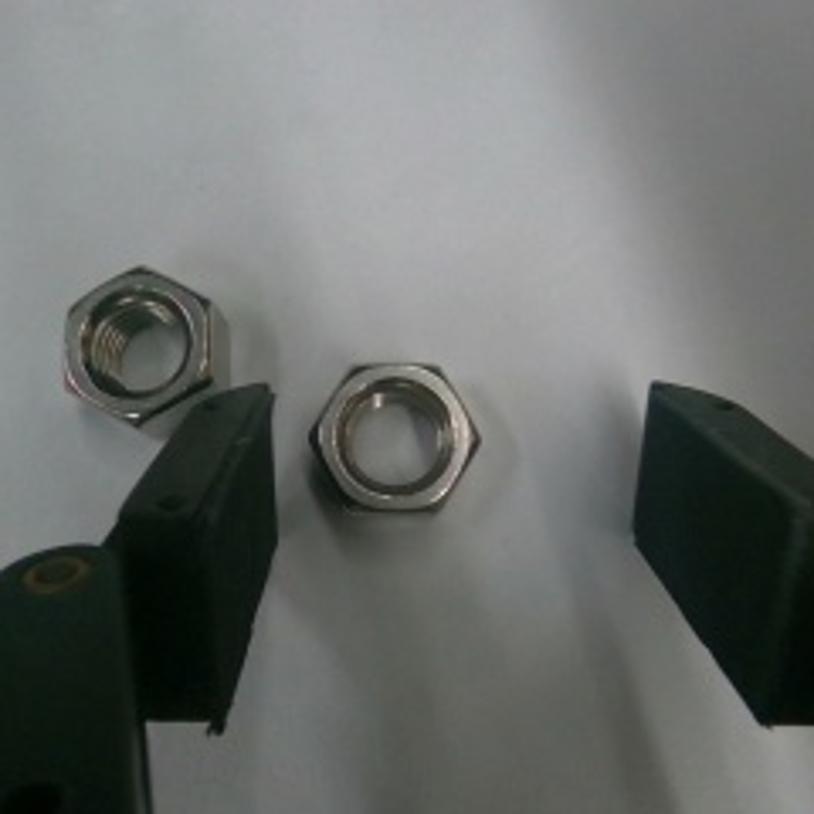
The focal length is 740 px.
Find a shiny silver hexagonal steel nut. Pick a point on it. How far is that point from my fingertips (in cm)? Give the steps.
Where the fingertips would meet: pixel (447, 449), depth ≈ 11.2 cm
Shiny silver hexagonal steel nut: pixel (412, 384), depth ≈ 10.0 cm
Ahead = object depth − fingertip depth = 10.0 − 11.2 = -1.2 cm
Right of the fingertips ≈ -0.6 cm
Down from the fingertips ≈ -0.9 cm
Straight-line distance = √(ahead² + right² + down²) = √((-1.2)² + (-0.6)² + (-0.9)²) = 1.6 cm
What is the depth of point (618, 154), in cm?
11.8
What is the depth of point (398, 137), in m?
0.119
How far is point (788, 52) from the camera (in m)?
0.121
